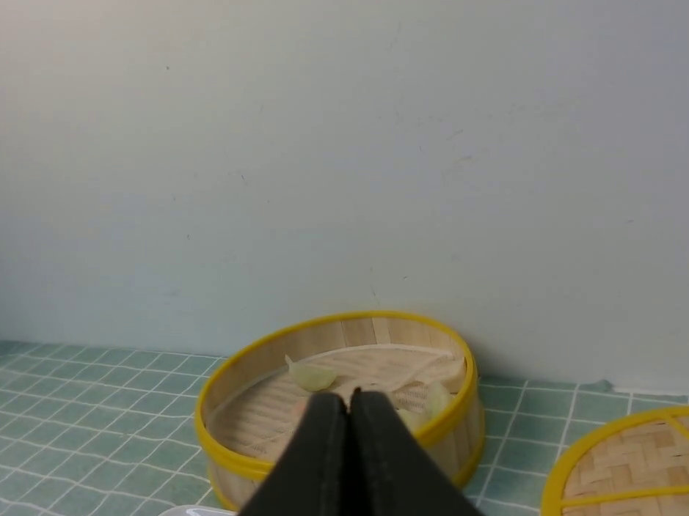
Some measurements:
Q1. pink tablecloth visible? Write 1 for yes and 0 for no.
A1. 0

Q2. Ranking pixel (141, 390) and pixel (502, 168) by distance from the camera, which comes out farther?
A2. pixel (141, 390)

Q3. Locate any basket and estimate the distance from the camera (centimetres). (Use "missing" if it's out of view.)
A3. (450, 425), 52.1 cm

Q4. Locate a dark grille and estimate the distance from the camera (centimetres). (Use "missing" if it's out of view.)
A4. missing

